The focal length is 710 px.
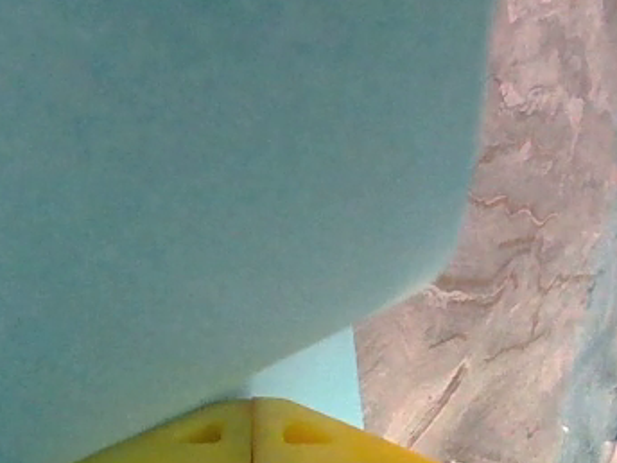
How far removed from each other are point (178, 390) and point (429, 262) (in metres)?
0.059

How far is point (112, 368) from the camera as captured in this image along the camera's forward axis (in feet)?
0.236

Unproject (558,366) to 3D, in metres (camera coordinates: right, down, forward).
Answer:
(0.078, 0.042, 0.235)

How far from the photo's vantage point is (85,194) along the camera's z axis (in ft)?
0.203

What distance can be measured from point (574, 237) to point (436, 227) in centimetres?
9.3

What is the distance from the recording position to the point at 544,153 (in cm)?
16.0

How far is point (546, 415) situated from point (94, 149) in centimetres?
21.4

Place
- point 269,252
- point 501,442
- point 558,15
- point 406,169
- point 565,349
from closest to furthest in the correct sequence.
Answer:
point 269,252 < point 406,169 < point 558,15 < point 501,442 < point 565,349

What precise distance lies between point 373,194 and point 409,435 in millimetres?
66

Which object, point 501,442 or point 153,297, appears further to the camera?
point 501,442

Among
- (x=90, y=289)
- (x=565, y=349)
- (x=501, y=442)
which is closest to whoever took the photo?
(x=90, y=289)

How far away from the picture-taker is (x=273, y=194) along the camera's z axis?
0.084 meters

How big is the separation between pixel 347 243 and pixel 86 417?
0.044 metres

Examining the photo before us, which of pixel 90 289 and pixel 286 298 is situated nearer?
pixel 90 289

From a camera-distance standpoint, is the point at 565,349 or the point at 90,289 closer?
the point at 90,289

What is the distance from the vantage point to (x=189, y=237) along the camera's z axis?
2.94 inches

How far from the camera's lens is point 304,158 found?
0.283 feet

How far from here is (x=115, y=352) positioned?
72 millimetres

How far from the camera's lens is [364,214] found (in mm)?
103

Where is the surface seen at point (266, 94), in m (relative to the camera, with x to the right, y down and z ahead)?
(-0.005, -0.015, 0.077)

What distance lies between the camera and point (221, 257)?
80 millimetres

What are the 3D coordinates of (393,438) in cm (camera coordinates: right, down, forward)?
(1.6, 4.0, 14.2)

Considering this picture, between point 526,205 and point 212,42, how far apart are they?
0.111 m
